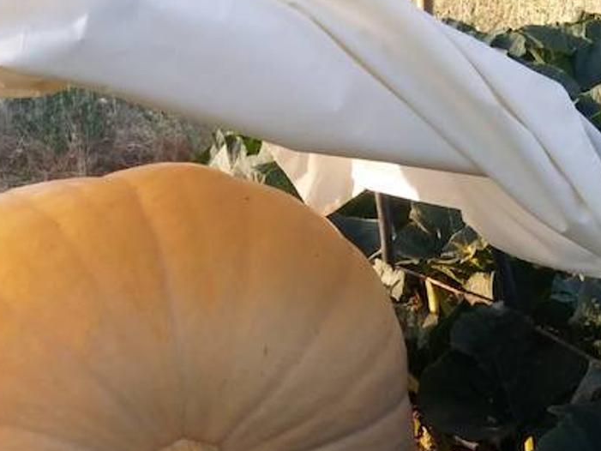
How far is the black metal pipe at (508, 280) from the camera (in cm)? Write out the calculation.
Edge pixels: (501, 251), (512, 309)
Actual size ≈ 7.5 cm
Size in pixels = √((512 - 501)² + (309 - 251)²) = 59 px
Focal length ≈ 1510 px
Depth = focal length · actual size / size in pixels = 1510 · 7.5 / 59 = 191.9 cm
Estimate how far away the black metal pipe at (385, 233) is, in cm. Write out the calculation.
Edge pixels: (381, 193), (389, 264)
Actual size ≈ 11.1 cm
Size in pixels = √((389 - 381)² + (264 - 193)²) = 71 px
Depth = focal length · actual size / size in pixels = 1510 · 11.1 / 71 = 236.1 cm
